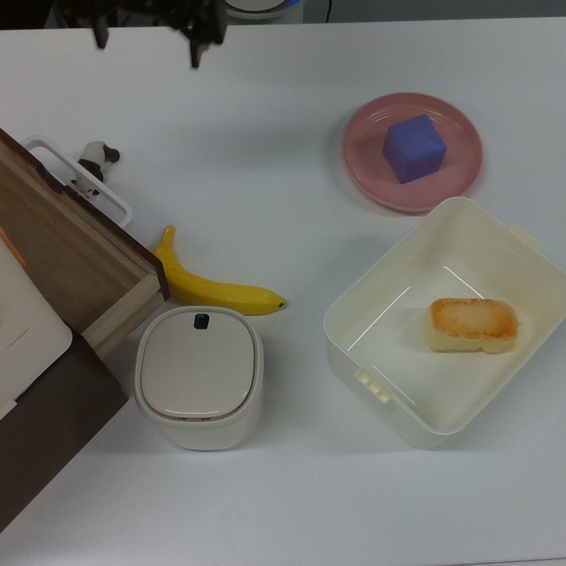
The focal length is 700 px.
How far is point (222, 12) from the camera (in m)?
0.628
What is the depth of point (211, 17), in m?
0.614
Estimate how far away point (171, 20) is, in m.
0.618
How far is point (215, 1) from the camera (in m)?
0.598
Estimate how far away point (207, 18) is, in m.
0.615
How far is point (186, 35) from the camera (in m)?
0.641
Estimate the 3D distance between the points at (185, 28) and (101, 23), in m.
0.093
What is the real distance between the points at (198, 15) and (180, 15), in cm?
1.9
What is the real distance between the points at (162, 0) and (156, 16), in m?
0.023
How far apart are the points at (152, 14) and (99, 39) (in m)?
0.075
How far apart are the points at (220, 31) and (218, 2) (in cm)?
2.6
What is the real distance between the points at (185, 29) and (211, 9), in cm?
4.0
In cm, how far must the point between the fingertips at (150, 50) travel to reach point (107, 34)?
4.3
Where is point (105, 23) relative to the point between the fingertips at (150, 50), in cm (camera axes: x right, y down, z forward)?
-3.9, -2.0, -1.7
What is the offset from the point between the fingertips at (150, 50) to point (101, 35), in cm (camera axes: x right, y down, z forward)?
-4.2, -0.6, -2.4
